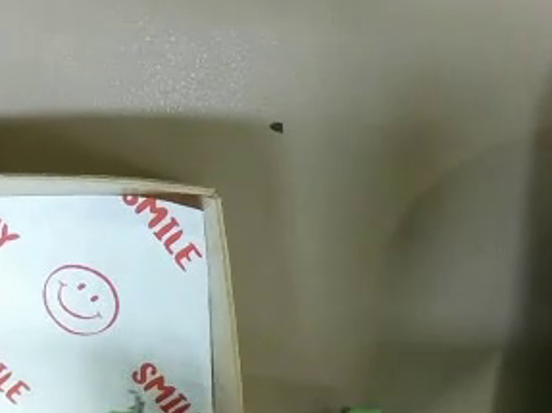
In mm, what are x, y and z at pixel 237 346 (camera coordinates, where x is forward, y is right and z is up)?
(154, -9, -31)

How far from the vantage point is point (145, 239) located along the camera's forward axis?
5.68 inches

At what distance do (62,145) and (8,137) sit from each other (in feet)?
0.041

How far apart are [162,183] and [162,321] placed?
3.2 centimetres

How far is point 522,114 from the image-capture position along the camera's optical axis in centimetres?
13.7

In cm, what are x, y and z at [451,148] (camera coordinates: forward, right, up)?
(14.0, 3.6, 1.2)

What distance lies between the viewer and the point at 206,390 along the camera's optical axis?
15.6 cm

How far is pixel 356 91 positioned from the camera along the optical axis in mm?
137

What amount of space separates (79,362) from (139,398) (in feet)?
0.054

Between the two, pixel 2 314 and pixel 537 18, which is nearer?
pixel 537 18

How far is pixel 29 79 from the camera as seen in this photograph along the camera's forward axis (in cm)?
13.8

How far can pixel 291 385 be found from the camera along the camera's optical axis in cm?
15.7

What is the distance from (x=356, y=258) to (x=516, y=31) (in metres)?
0.058

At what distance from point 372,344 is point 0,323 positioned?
8.6cm

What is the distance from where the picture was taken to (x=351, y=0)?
132 millimetres

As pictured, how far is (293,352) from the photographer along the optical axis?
0.154 m

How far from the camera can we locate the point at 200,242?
144 mm

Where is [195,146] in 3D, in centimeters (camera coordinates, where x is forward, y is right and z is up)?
(14.2, -1.6, 1.2)
